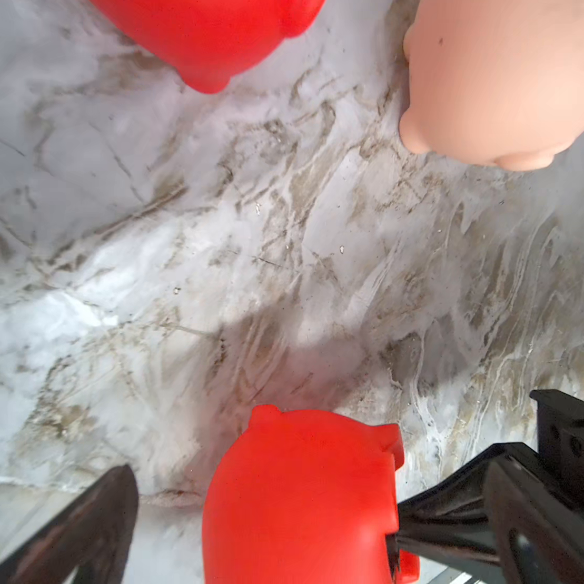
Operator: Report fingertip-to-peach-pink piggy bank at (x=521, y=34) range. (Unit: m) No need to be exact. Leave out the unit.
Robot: 0.18
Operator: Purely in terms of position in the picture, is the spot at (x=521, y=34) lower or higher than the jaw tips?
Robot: higher
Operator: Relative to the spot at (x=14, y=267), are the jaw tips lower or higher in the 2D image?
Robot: lower
